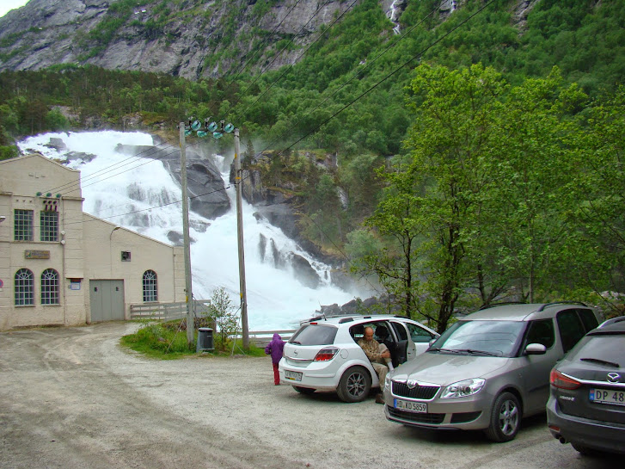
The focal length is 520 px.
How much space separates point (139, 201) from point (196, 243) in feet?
22.7

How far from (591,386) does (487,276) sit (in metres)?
10.1

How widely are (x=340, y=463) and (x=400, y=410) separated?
130 centimetres

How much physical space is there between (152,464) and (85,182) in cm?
5484

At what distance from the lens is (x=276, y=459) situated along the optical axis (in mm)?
6078

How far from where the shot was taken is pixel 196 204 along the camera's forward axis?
58.2m

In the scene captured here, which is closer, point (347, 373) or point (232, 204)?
point (347, 373)

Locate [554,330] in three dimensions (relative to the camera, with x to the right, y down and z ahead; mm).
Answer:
(3573, 1406, 7707)

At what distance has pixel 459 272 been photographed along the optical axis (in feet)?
46.3

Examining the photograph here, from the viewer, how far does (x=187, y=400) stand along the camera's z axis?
10.0m

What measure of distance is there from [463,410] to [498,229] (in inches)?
271

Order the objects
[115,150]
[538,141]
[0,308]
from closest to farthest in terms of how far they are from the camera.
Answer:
[538,141]
[0,308]
[115,150]

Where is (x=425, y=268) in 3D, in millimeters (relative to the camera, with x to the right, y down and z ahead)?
(3309, 978, 15250)

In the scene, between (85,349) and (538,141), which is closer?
(538,141)

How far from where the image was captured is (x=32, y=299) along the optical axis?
88.9 feet

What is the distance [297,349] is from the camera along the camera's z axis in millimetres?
9773

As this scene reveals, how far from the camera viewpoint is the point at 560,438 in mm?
5262

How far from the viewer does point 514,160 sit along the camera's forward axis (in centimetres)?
1194

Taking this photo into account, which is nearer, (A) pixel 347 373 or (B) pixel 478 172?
(A) pixel 347 373

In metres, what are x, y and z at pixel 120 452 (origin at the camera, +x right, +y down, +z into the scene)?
(-2.38, 2.70, 6.49)

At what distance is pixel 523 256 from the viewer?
11250 millimetres

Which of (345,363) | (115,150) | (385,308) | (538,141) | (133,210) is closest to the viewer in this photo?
(345,363)

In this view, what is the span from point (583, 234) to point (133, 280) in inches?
1012
